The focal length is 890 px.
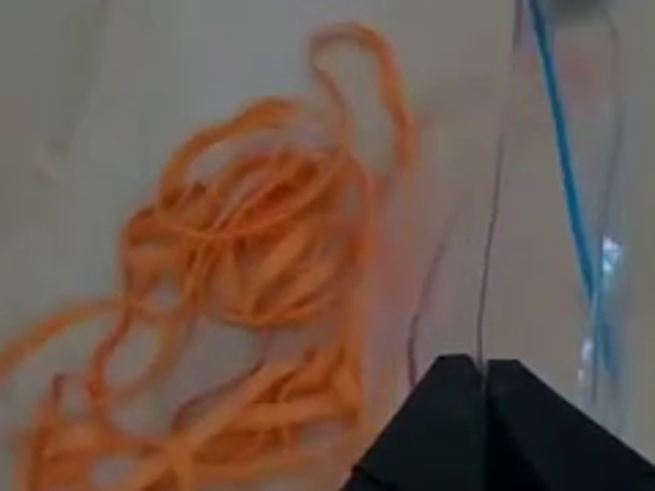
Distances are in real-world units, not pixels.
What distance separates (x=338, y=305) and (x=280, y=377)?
32mm

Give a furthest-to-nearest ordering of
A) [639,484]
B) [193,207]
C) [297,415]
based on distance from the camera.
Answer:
[193,207] → [297,415] → [639,484]

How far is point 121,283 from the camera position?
0.983 ft

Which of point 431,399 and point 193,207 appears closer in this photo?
point 431,399

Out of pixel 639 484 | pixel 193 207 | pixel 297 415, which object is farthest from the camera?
pixel 193 207

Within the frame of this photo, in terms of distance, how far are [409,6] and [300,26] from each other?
0.135ft

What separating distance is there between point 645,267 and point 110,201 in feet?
0.610

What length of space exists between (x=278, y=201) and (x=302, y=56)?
0.185 feet

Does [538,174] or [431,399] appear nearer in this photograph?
[431,399]

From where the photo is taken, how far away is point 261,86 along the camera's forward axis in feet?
1.042

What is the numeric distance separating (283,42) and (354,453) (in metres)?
0.146

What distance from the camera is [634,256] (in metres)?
0.308

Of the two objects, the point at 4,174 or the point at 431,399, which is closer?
the point at 431,399

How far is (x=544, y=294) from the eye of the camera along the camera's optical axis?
0.304 metres

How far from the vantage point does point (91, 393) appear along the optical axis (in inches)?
11.40

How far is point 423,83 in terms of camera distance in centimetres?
32.0

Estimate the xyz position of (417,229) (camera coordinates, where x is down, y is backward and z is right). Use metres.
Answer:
(-0.006, -0.307, 0.032)

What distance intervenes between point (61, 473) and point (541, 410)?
23.0 cm

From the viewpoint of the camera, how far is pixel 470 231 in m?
0.308

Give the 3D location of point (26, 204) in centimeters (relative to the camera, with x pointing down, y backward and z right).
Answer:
(-1.4, -30.5, -10.0)

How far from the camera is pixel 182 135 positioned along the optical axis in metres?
0.312

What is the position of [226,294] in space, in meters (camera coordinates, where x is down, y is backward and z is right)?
(0.016, -0.295, -0.032)

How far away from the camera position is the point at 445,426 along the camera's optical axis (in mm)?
82
